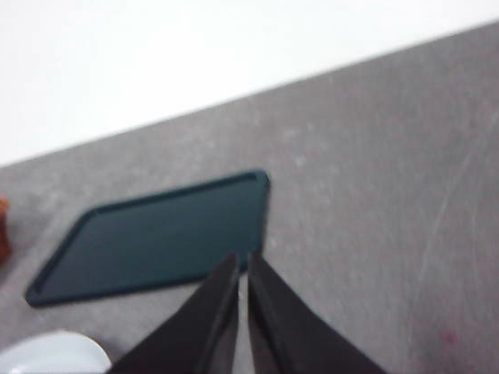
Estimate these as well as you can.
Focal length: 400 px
distance gripper fingertips→the dark tray located at (154, 244) in m? Just the number.

0.335

